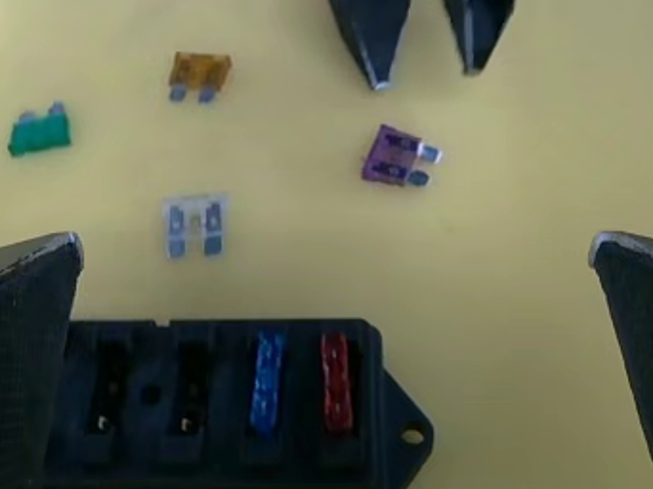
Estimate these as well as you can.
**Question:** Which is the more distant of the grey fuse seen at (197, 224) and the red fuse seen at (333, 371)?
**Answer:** The grey fuse

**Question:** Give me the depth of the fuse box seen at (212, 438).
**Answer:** Roughly 0.146 metres

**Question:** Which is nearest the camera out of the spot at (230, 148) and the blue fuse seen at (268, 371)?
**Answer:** The blue fuse seen at (268, 371)

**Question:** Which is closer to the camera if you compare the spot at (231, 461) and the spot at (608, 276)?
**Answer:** The spot at (608, 276)

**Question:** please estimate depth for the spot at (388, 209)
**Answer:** Roughly 0.207 metres

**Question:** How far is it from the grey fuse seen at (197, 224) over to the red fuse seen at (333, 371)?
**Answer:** Roughly 0.079 metres

